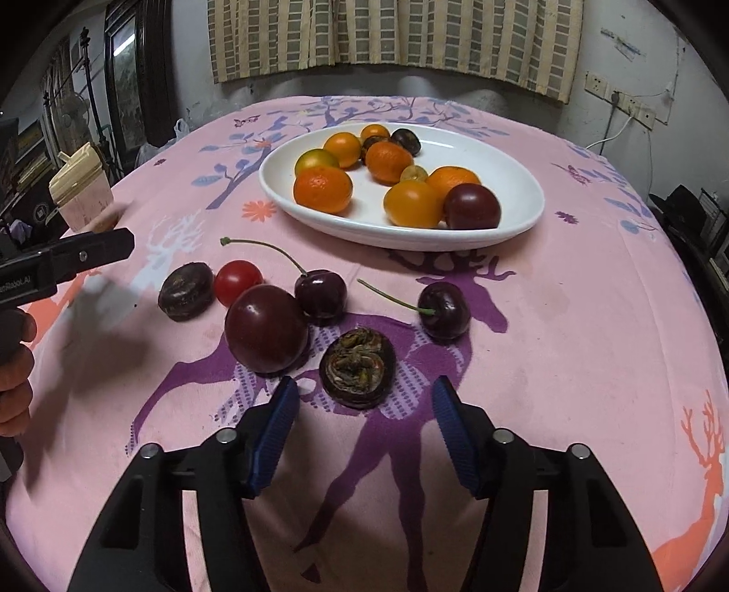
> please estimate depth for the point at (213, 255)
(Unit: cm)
18.8 cm.
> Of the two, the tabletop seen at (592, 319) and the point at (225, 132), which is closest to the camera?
The tabletop seen at (592, 319).
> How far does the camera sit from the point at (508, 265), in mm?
177 mm.
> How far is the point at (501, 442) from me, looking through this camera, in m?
0.069 m.
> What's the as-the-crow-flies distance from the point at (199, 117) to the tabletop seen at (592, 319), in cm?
143.7 cm.
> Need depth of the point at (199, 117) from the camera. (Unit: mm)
861 mm.
